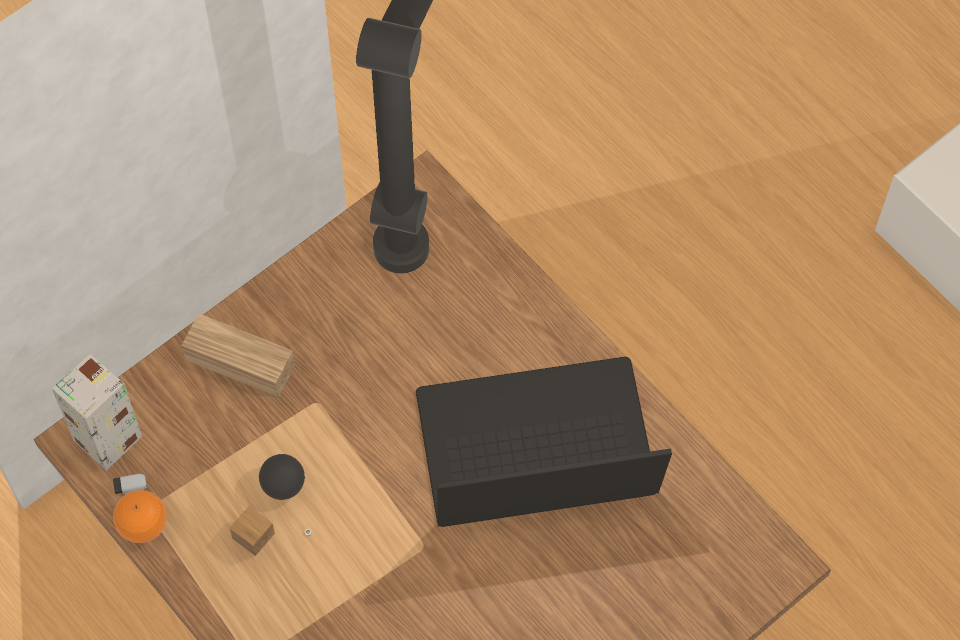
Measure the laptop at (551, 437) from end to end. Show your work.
Real span ≈ 32.4 cm
Opposite edges: (426, 457), (643, 424)
Span in the image = sqrt((643 - 426)^2 + (457 - 424)^2) = 219 px
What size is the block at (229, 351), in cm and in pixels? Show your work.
Real span ≈ 16.4 cm
Opposite edges: (187, 334), (289, 375)
Span in the image = sqrt((289 - 187)^2 + (375 - 334)^2) = 110 px
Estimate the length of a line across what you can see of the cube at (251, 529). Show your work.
Real span ≈ 5.2 cm
Opposite edges: (238, 519), (266, 541)
Span in the image = sqrt((266 - 238)^2 + (541 - 519)^2) = 36 px
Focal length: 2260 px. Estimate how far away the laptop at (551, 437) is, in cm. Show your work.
Distance from the camera = focal length * real span / span in the image = 2260 * 32.4 / 219 = 334.4 cm
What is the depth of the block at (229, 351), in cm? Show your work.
Distance from the camera = focal length * real span / span in the image = 2260 * 16.4 / 110 = 336.9 cm
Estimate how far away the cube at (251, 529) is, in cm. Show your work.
Distance from the camera = focal length * real span / span in the image = 2260 * 5.2 / 36 = 326.4 cm
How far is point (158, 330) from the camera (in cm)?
399.9
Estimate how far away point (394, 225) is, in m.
3.343
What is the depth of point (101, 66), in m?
3.239
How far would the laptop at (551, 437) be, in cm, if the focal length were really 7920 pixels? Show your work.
Distance from the camera = focal length * real span / span in the image = 7920 * 32.4 / 219 = 1171.7 cm
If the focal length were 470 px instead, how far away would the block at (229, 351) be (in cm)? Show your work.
Distance from the camera = focal length * real span / span in the image = 470 * 16.4 / 110 = 70.1 cm
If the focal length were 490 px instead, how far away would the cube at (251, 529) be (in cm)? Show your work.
Distance from the camera = focal length * real span / span in the image = 490 * 5.2 / 36 = 70.8 cm
